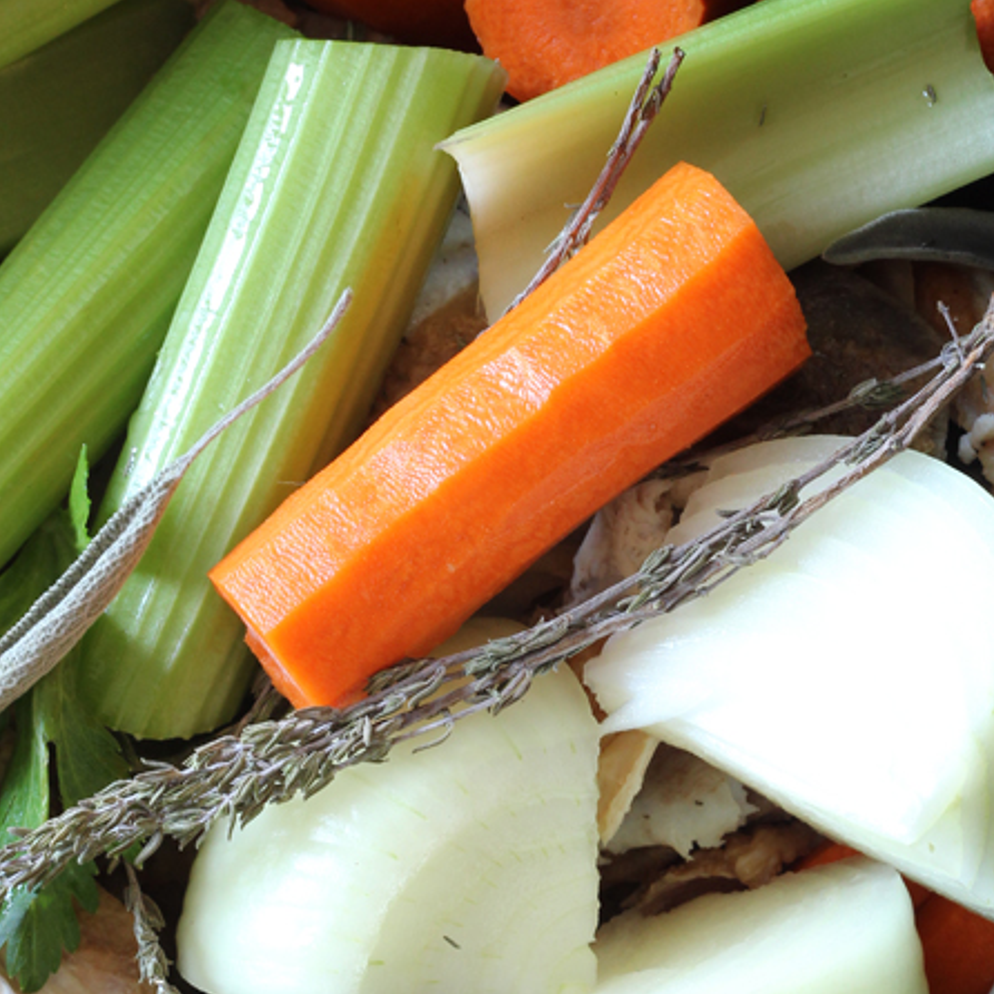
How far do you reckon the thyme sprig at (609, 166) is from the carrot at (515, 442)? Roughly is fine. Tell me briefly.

The distance of the thyme sprig at (609, 166) from the carrot at (515, 442) is about 4 centimetres.

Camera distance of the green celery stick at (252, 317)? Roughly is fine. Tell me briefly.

The distance between the lens and the green celery stick at (252, 317) is 33 centimetres.

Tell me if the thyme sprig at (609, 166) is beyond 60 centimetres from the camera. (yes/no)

no

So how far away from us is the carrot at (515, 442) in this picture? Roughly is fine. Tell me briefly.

The z-distance from the camera to the carrot at (515, 442) is 31 centimetres.

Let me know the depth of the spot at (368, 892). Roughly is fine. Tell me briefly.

The camera is separated from the spot at (368, 892) by 31 centimetres.

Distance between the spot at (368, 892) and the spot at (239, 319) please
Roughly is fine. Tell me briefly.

The spot at (239, 319) lies at a distance from the spot at (368, 892) of about 9 centimetres.

